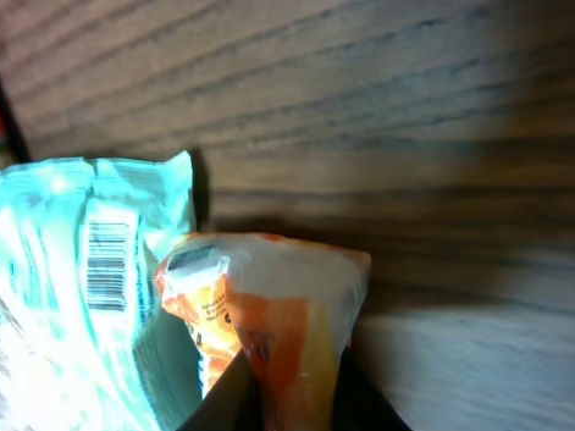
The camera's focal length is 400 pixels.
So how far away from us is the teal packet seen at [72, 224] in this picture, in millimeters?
Close to 102 millimeters.

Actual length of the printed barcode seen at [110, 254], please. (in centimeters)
Approximately 2.3 centimeters.

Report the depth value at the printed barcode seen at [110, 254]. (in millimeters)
It's roughly 101 millimeters from the lens.

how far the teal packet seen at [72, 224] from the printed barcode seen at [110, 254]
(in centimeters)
roughly 1.3 centimeters

